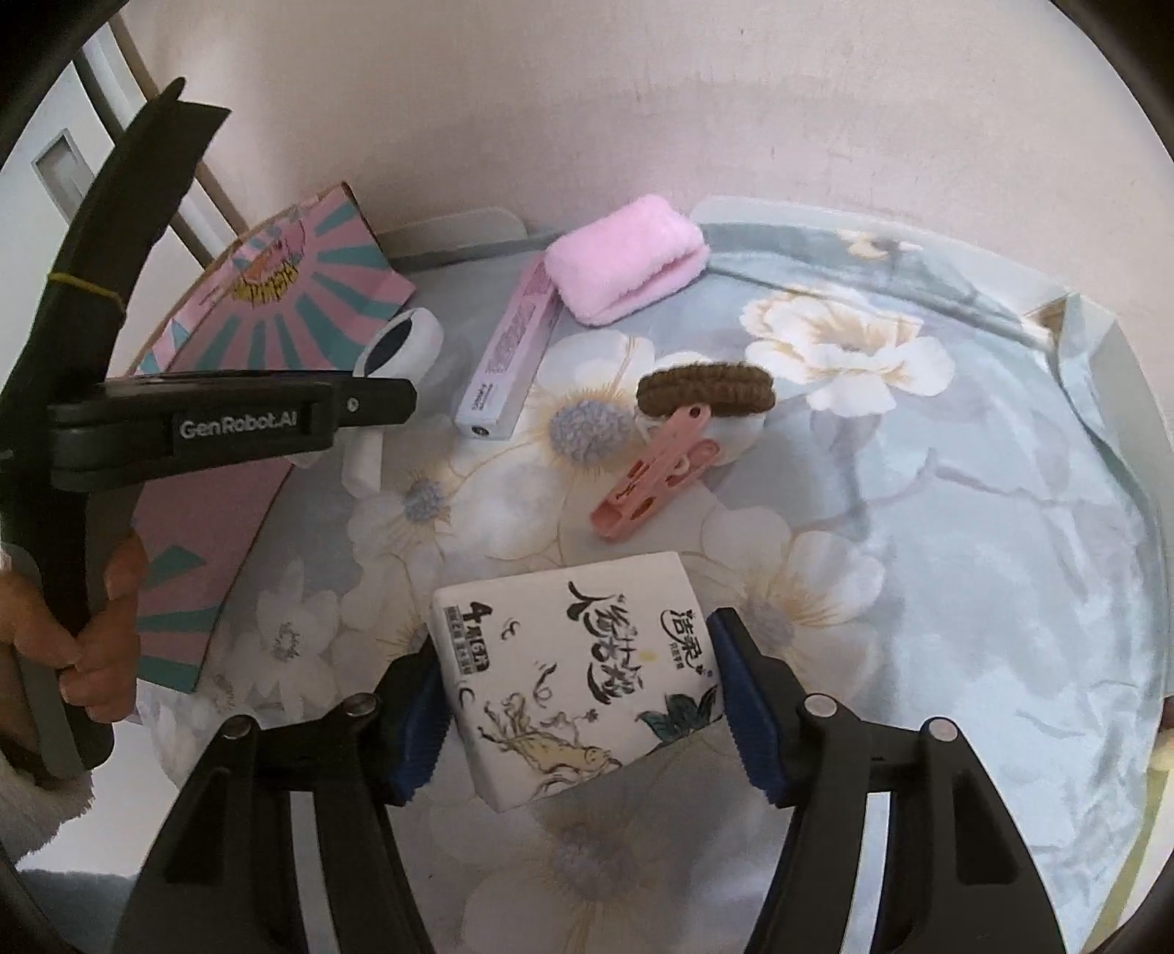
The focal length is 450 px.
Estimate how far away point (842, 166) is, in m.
0.137
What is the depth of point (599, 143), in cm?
17.5
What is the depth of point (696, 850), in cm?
9.6
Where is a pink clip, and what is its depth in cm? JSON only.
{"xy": [679, 455], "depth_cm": 14.1}
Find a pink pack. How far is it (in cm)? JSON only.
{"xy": [299, 293], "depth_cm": 19.4}
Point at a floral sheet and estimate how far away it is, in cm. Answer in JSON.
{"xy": [931, 528], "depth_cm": 12.1}
